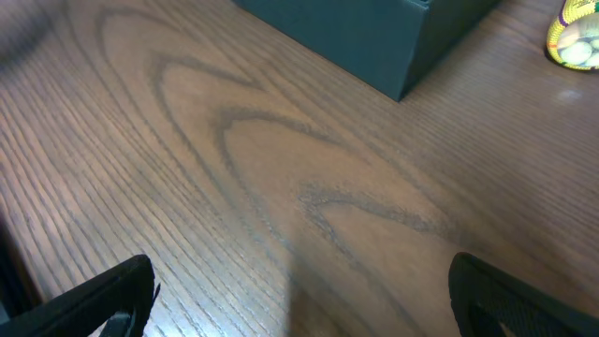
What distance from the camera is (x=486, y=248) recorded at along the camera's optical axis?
0.18 meters

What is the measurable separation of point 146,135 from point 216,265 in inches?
4.69

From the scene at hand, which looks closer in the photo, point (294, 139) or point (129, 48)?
point (294, 139)

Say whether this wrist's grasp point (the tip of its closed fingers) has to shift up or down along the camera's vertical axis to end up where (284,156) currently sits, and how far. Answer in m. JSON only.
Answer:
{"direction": "up", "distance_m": 0.042}

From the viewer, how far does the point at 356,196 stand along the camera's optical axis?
19.8cm

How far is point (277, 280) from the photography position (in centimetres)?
17.6

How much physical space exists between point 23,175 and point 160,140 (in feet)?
0.34

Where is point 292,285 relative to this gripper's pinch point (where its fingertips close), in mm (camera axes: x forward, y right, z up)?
(80, -2, -33)

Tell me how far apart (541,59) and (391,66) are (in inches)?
5.41

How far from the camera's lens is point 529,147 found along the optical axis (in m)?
0.21

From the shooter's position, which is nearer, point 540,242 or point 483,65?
point 540,242

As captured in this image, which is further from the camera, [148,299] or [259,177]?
[259,177]

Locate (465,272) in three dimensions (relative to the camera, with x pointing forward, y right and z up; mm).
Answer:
(86, 48, -30)

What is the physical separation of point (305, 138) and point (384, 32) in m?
0.09

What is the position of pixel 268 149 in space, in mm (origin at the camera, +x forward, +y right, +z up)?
(220, -21, 13)

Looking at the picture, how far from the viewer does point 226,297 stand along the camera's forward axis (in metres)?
0.17

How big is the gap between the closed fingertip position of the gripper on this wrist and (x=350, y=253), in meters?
0.09

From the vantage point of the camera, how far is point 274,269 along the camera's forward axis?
0.18m

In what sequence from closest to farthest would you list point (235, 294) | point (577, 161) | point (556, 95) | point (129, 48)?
point (235, 294), point (577, 161), point (556, 95), point (129, 48)

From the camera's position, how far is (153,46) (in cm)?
28.4

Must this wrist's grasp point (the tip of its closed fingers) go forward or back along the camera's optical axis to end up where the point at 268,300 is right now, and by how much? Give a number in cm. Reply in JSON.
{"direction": "forward", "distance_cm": 7.6}

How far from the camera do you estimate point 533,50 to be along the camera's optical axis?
0.821 ft

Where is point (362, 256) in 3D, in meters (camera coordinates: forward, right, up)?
(0.180, 0.039, -0.053)

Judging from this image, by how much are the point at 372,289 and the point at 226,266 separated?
3.39 inches

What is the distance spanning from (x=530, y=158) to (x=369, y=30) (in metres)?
0.14

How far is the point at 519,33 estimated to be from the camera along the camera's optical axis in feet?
0.86

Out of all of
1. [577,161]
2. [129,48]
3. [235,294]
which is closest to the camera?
[235,294]
